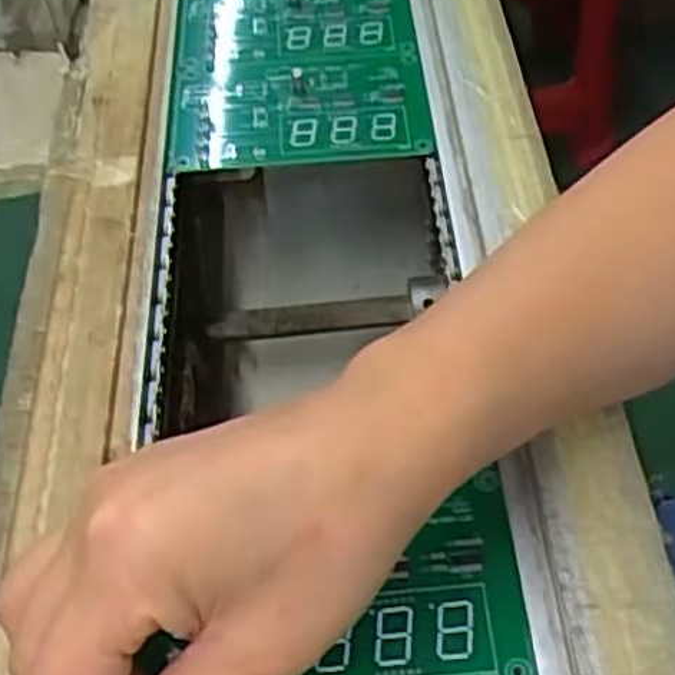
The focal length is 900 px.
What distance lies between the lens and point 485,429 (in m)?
0.245

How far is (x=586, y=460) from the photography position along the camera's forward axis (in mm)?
299

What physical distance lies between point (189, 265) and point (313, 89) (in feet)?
0.363

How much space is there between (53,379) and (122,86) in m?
0.181

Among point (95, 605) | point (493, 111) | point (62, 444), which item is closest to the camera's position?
point (95, 605)

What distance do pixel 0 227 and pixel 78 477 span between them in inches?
5.24

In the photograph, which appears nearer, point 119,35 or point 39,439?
point 39,439

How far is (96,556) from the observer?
0.208m

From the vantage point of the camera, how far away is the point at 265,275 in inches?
20.31

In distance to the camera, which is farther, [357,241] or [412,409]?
[357,241]

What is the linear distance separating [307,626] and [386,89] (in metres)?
0.303

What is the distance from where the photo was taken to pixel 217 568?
208 mm

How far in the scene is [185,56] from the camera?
1.591 feet

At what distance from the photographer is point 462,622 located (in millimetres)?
279

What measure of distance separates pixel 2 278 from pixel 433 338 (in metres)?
0.199

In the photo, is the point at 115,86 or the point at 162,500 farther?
the point at 115,86

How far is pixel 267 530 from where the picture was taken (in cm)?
21.1

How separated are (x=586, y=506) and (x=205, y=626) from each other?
0.134 metres

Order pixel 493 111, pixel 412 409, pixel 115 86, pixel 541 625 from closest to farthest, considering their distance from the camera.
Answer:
pixel 412 409
pixel 541 625
pixel 493 111
pixel 115 86

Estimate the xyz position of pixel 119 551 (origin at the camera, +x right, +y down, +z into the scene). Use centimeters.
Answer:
(-4.8, 4.8, 20.5)

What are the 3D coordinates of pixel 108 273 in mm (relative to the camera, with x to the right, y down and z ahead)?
(-92, -26, 371)

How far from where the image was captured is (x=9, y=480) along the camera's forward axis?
309mm

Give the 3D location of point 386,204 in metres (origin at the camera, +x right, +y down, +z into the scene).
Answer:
(0.029, -0.080, 0.541)
